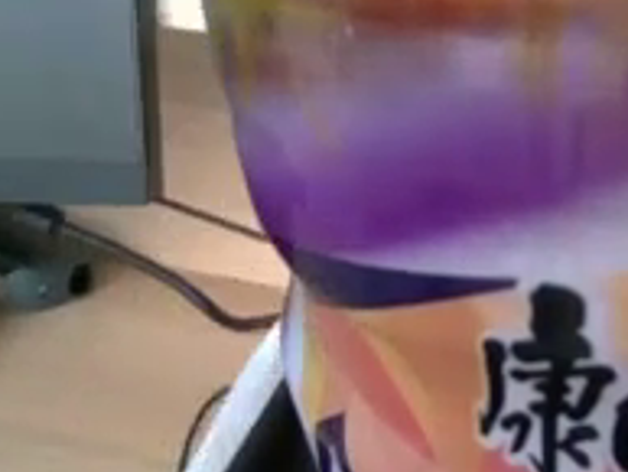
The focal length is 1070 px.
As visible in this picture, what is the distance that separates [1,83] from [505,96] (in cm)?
39.7

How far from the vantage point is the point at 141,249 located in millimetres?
594

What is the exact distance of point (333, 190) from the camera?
68 millimetres

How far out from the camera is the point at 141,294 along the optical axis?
0.588 meters

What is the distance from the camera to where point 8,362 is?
1.763 feet

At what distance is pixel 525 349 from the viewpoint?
0.064 meters

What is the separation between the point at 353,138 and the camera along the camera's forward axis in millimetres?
65

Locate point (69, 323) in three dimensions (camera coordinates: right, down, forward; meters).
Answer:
(-0.115, 0.045, 0.567)

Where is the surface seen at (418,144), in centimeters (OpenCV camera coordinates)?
(0.6, -0.5, 6.2)

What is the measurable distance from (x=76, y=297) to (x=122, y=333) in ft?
0.168

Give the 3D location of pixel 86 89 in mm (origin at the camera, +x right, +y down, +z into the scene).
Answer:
(-79, -52, 425)

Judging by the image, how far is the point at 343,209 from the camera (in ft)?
0.222

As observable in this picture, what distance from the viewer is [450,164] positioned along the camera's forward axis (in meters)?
0.062

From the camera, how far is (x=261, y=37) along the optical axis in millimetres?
68
